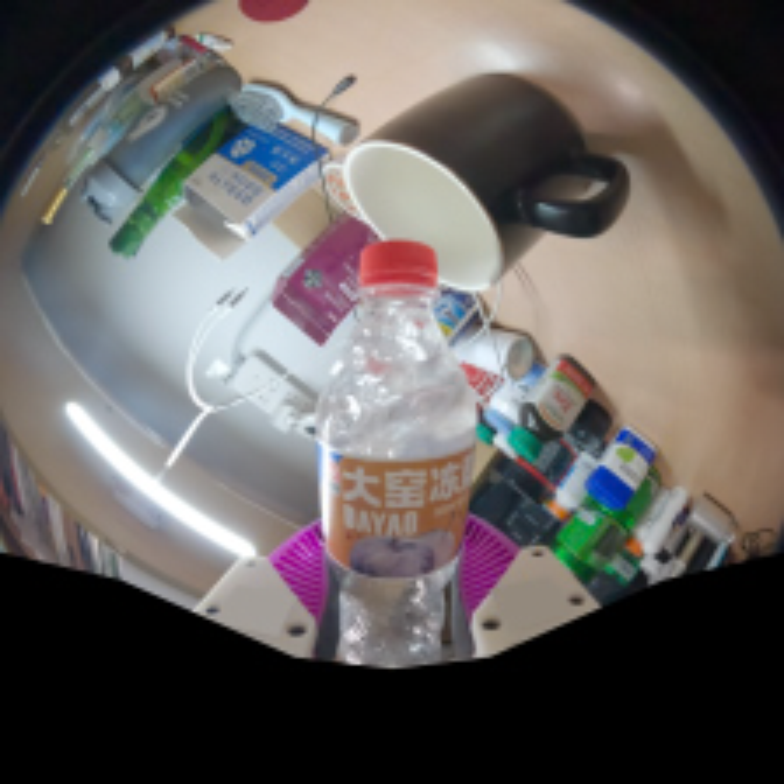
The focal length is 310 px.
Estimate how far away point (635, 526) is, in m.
0.287
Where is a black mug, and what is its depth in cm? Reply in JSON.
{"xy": [463, 173], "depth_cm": 8.4}
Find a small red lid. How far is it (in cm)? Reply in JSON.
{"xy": [407, 264], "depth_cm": 8.9}
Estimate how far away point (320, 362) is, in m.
0.599
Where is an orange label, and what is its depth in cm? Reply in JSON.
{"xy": [379, 519], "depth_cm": 8.4}
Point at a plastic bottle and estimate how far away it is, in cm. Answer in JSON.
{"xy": [397, 414], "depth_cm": 8.2}
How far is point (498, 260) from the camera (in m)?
0.106
